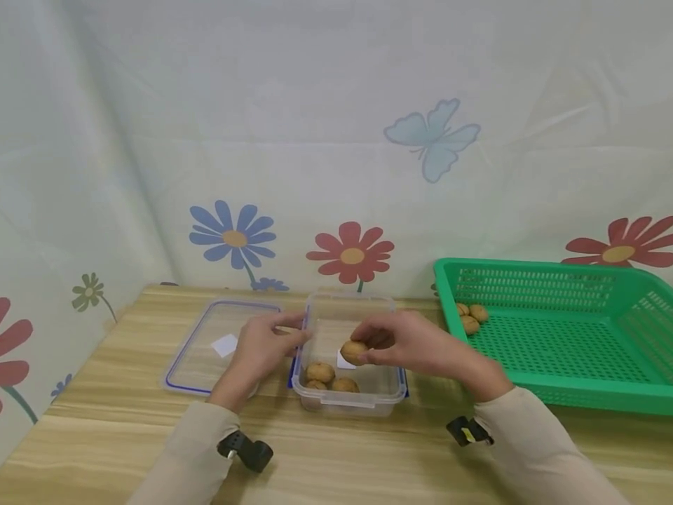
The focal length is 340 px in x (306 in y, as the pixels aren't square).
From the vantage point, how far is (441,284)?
0.552m

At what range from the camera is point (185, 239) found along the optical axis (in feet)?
1.974

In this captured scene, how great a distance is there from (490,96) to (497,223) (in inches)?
8.46

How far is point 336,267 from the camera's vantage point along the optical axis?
0.631 m

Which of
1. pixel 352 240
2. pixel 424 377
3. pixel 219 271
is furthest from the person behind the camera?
pixel 219 271

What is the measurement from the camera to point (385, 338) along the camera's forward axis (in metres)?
0.470

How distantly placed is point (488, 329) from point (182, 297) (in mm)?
557

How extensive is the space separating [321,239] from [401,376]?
0.872 feet

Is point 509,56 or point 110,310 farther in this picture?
point 110,310

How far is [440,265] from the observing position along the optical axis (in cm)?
60.5

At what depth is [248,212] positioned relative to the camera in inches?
21.49

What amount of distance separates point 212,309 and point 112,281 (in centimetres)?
17.9

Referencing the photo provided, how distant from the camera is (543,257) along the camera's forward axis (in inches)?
24.23

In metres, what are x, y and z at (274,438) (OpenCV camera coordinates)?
(-0.078, 0.261, 0.429)

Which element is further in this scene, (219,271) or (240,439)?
(219,271)

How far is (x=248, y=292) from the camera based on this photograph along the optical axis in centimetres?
67.7

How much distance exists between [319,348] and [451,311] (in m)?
0.215

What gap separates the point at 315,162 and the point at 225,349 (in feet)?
1.155

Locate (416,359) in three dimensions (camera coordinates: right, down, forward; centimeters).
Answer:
(8.7, 12.9, 38.4)

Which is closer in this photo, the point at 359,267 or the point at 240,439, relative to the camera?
the point at 240,439

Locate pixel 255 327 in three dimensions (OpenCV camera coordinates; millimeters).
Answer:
(-107, 109, 445)

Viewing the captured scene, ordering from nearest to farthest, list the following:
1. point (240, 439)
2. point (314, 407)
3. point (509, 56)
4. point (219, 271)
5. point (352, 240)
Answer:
point (240, 439), point (509, 56), point (314, 407), point (352, 240), point (219, 271)

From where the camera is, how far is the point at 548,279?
620 mm
